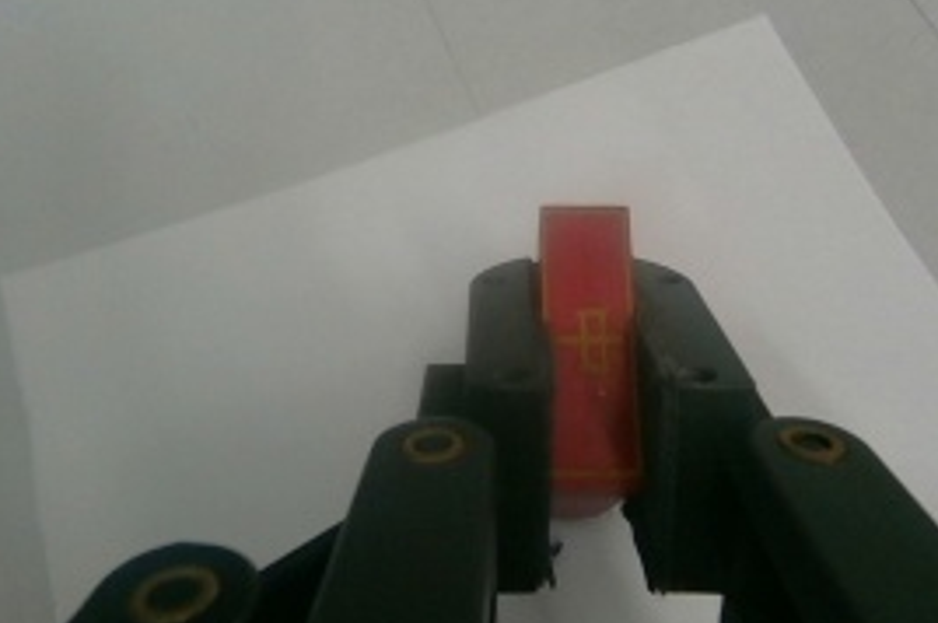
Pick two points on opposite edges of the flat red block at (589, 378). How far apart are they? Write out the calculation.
True span ≈ 3.7 cm
Edge pixels: (585, 207), (593, 511)
Span in pixels = √((593 - 585)² + (511 - 207)²) = 304 px
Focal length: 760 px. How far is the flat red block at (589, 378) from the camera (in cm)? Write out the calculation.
Distance = focal length × true span / span in pixels = 760 × 3.7 / 304 = 9.2 cm
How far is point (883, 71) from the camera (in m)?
0.148
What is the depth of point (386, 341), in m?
0.129
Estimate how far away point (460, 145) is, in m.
0.142
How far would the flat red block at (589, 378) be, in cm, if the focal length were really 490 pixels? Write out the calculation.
Distance = focal length × true span / span in pixels = 490 × 3.7 / 304 = 6.0 cm
